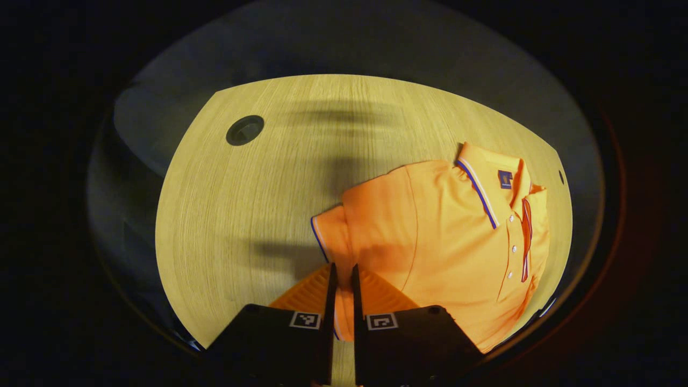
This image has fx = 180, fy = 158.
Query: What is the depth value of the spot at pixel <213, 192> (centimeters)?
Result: 16.7 cm.
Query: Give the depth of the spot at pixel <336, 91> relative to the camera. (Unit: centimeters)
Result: 21.2 cm.
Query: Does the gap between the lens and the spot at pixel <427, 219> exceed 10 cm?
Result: Yep.
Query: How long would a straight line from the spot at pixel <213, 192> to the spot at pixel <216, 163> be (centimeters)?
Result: 4.6 cm.
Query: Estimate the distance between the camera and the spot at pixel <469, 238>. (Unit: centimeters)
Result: 14.6 cm.
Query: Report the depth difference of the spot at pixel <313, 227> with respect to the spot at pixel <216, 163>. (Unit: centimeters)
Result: -2.3 cm.
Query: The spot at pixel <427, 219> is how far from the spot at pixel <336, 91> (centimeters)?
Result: 23.3 cm.
